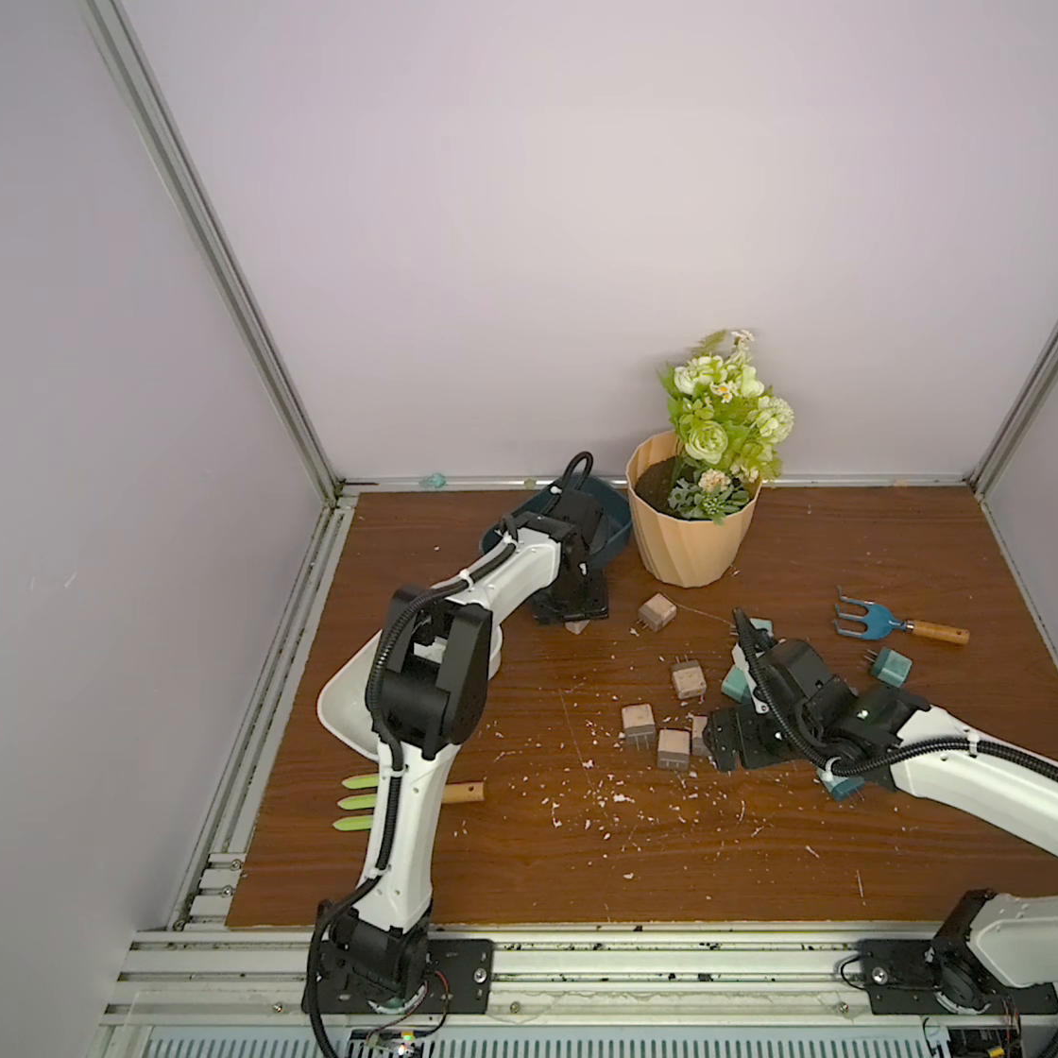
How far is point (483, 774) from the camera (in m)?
0.902
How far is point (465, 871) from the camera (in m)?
0.832
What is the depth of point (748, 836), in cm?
84.6
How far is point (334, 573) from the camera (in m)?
1.129
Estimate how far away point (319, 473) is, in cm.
122.3
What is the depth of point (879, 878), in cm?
81.5
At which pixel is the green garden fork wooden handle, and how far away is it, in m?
(454, 793), 0.865 m
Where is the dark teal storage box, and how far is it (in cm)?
(610, 501), 113.8 cm
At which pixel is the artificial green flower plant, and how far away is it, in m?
(731, 428), 0.919 m
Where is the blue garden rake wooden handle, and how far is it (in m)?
(880, 622), 1.047 m
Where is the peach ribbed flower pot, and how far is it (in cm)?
(683, 551), 99.1 cm
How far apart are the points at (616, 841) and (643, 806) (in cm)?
5.5
